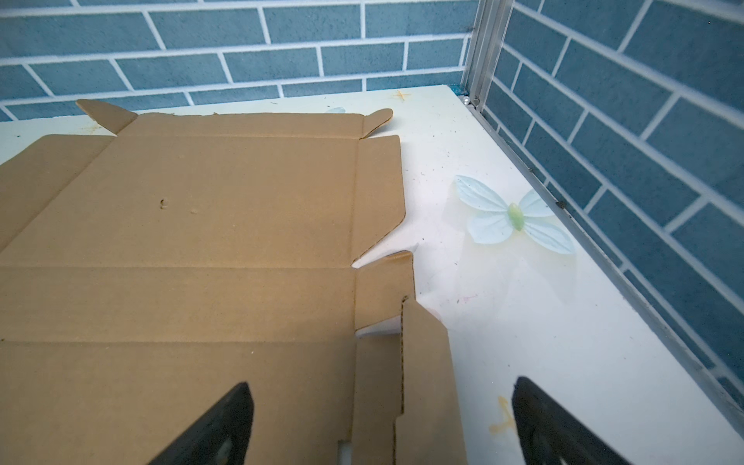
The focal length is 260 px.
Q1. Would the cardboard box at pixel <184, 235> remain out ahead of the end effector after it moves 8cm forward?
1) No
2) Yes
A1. 2

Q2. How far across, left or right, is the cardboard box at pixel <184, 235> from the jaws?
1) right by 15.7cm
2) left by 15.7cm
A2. 2

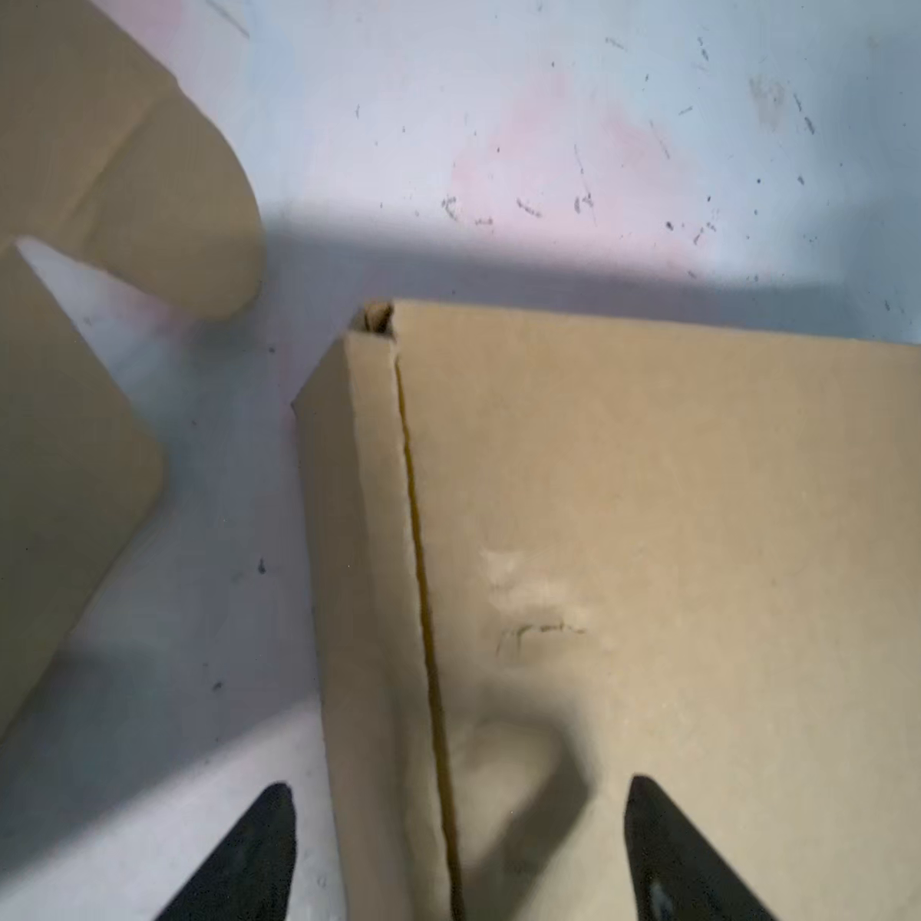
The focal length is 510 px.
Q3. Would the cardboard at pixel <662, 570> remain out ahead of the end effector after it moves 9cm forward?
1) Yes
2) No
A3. 2

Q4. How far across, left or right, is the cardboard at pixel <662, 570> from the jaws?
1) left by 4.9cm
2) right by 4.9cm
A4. 2

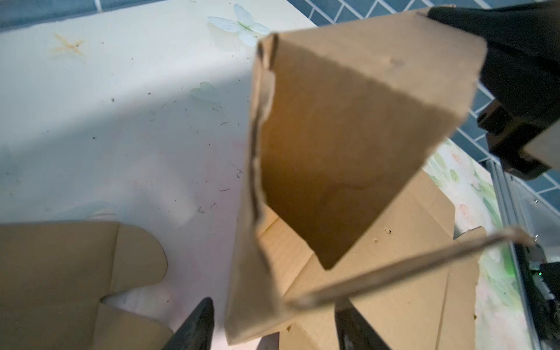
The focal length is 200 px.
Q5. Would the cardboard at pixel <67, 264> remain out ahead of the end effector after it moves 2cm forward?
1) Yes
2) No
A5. 1

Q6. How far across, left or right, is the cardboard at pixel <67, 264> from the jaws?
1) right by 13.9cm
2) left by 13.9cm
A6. 2

